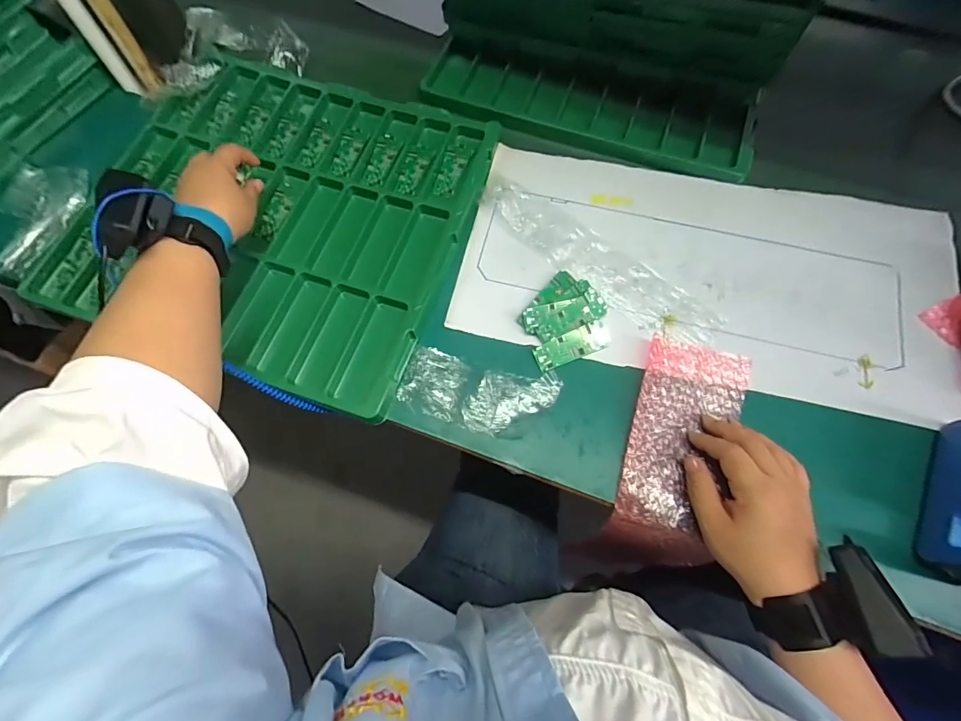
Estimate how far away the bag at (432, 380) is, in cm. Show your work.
Edge pixels: (403, 374), (461, 398)
Actual span ≈ 5.9 cm
Span in pixels = sqrt((461 - 403)^2 + (398 - 374)^2) = 63 px
Focal length ≈ 440 px
Depth = focal length * actual span / span in pixels = 440 * 5.9 / 63 = 41.2 cm
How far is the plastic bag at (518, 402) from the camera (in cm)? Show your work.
Edge pixels: (463, 401), (554, 403)
Actual span ≈ 8.6 cm
Span in pixels = sqrt((554 - 463)^2 + (403 - 401)^2) = 91 px
Depth = focal length * actual span / span in pixels = 440 * 8.6 / 91 = 41.6 cm
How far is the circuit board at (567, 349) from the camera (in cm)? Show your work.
Edge pixels: (535, 360), (608, 331)
Actual span ≈ 7.8 cm
Span in pixels = sqrt((608 - 535)^2 + (360 - 331)^2) = 79 px
Depth = focal length * actual span / span in pixels = 440 * 7.8 / 79 = 43.4 cm
